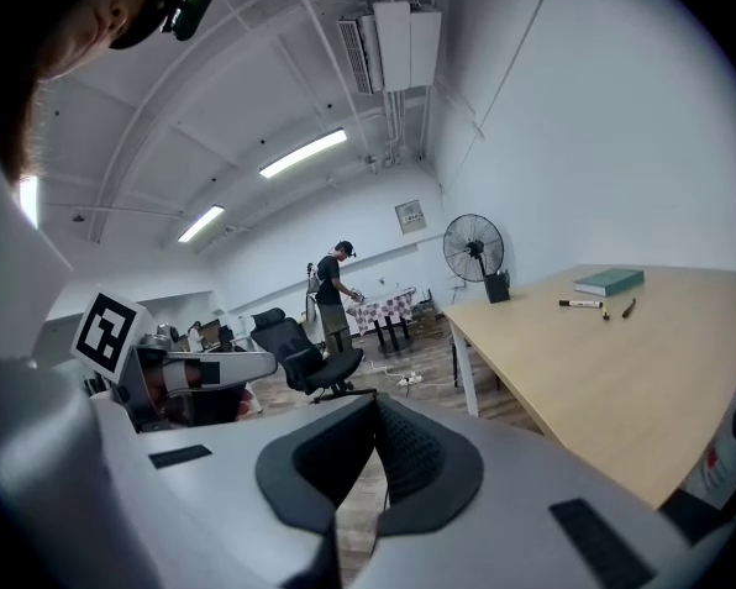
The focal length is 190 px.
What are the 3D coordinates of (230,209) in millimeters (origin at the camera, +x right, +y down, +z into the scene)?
(-2614, -1634, 2960)

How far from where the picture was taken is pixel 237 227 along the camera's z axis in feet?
10.811

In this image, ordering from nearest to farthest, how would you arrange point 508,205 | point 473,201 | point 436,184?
point 508,205
point 473,201
point 436,184

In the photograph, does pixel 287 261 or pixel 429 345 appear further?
pixel 287 261

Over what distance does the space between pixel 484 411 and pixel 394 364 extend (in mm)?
1190

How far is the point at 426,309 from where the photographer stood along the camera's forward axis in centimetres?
308.6

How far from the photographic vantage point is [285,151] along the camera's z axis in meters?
2.204

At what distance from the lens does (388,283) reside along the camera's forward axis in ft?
9.213

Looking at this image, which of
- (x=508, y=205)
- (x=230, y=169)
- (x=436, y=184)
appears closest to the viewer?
(x=508, y=205)

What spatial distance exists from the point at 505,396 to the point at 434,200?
3155mm

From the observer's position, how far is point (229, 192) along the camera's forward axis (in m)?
2.512

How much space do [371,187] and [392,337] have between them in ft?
8.803

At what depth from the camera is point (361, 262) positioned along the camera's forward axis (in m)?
3.394

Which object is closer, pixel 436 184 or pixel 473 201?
pixel 473 201

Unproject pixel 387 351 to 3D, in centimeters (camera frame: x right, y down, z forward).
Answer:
(26.0, 78.0, 247.5)

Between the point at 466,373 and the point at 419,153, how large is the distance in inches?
140.08

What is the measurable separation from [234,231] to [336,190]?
7.667ft

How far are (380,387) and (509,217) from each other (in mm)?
2020

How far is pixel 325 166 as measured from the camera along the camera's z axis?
2.887m

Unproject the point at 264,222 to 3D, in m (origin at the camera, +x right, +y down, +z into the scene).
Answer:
(-2.184, -1.527, 3.585)

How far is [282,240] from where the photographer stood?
3.566 metres

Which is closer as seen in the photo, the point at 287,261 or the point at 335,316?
the point at 335,316

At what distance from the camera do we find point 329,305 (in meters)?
2.331
